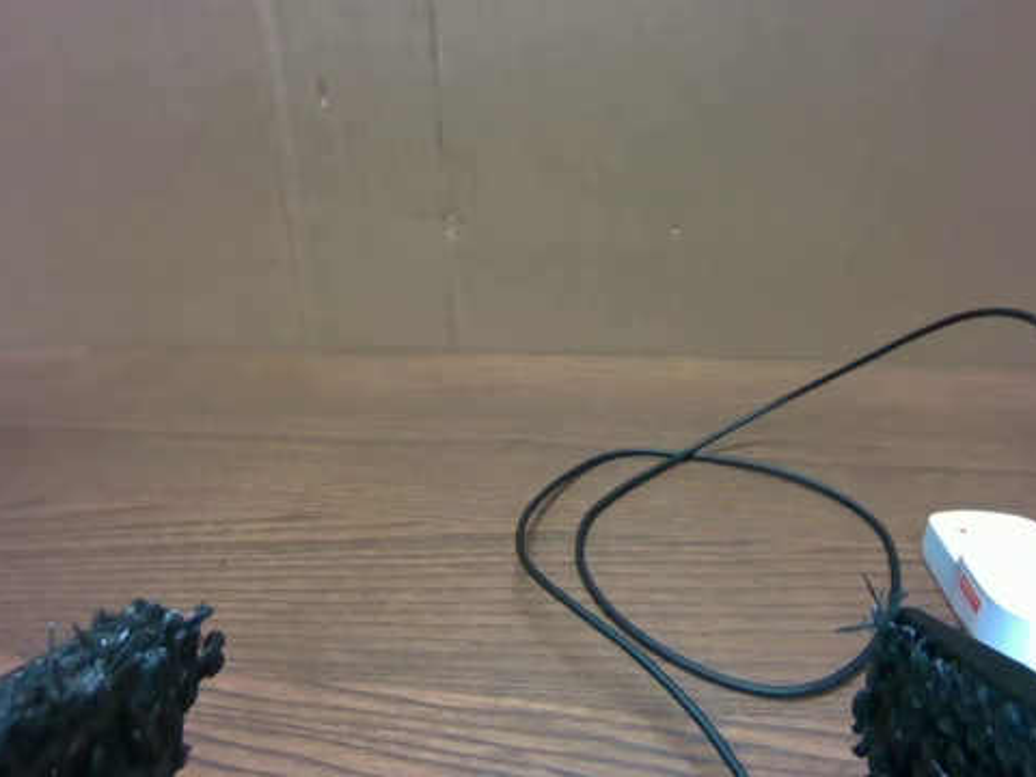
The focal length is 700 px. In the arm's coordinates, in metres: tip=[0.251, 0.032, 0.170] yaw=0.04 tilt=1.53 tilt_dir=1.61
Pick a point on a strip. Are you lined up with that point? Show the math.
Strip: pixel (1032, 581)
Going straight down, the gripper lands: below the picture
Gap right in the picture: about 0.196 m
Gap up in the picture: about 0.147 m
Picture right, in the arm's axes = (cos(yaw), sin(yaw)) = (cos(0.04), sin(0.04)) = (0.999, 0.040)
Picture up, in the arm's axes = (-sin(yaw), cos(yaw)) = (-0.040, 0.999)
Move = gap right * picture right + gap up * picture up = 0.196 * (0.999, 0.040) + 0.147 * (-0.040, 0.999) = (0.190, 0.155) m
New position = tip + move = (0.251, 0.032) + (0.190, 0.155) = (0.441, 0.187) m
Length of the move = sqrt(0.190^2 + 0.155^2) = 0.245 m
Lined up (within 0.02 m)? 0.245 >= 0.02, so no
